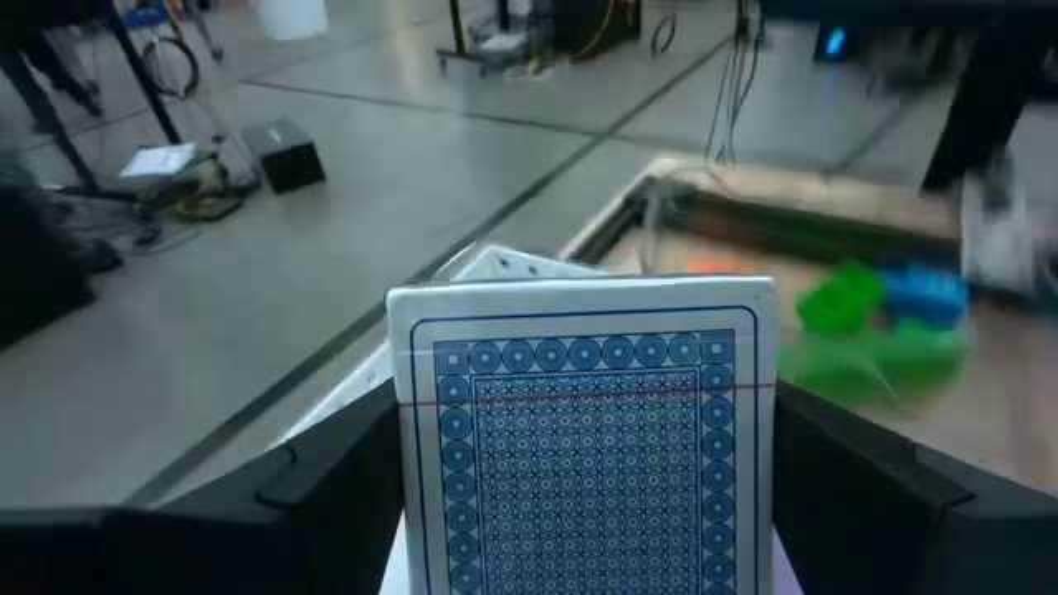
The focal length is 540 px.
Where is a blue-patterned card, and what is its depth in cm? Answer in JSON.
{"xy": [582, 433], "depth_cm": 8.9}
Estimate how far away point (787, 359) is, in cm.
34.2
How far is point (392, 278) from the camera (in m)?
2.172
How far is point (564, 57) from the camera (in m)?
4.425
